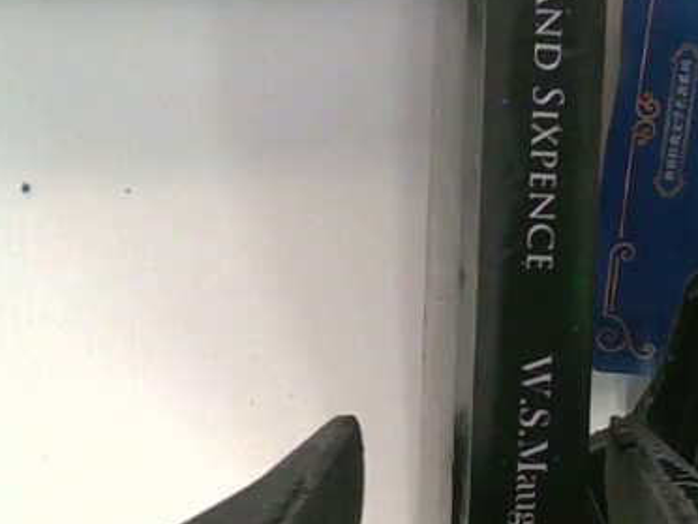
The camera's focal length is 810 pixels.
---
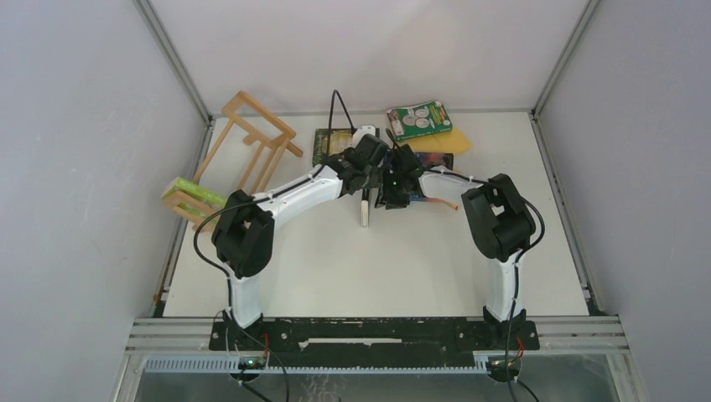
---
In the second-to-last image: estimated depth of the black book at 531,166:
0.100 metres.
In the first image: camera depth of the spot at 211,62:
0.259 metres.
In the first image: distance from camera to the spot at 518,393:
0.101 metres.
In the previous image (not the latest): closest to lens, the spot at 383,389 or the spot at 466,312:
The spot at 466,312.
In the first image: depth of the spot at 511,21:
0.101 metres.
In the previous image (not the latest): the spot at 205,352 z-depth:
0.259 metres.
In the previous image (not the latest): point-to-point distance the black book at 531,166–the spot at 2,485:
0.224 metres.
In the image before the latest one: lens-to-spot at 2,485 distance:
0.264 metres.
